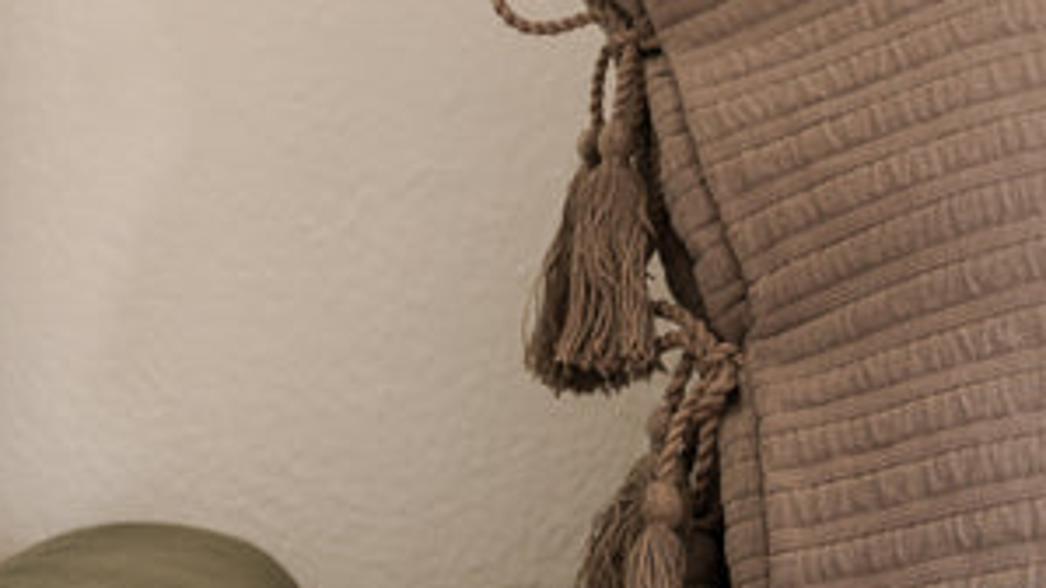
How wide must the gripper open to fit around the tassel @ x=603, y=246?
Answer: around 0.03m
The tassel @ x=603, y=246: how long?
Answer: around 0.12m
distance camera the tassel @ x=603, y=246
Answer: around 1.70m
